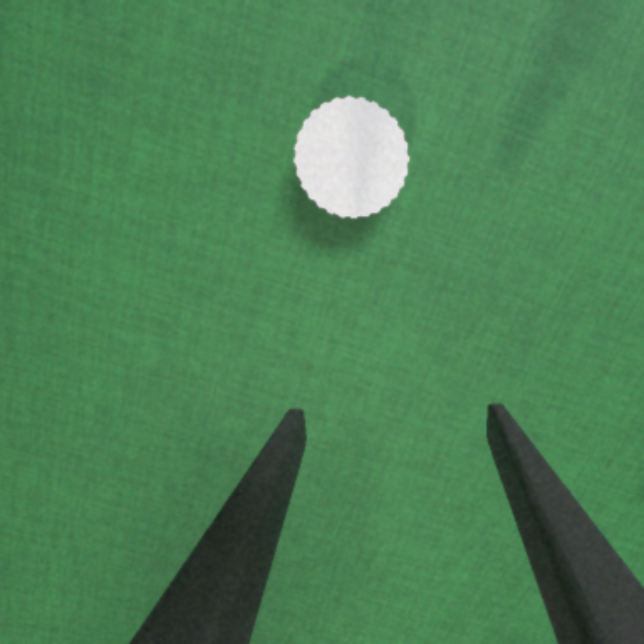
For the fingertips to be even with the cap at (351, 156), the arm must advance 0.080 metres.
The gripper's remaining advance to be level with pixel (91, 342) is 0.107 metres.
The remaining forward travel before the fingers are even with pixel (255, 428) is 0.106 metres.
The horizontal and vertical correction to target pixel (257, 289) is 0.065 metres left and 0.005 metres up.
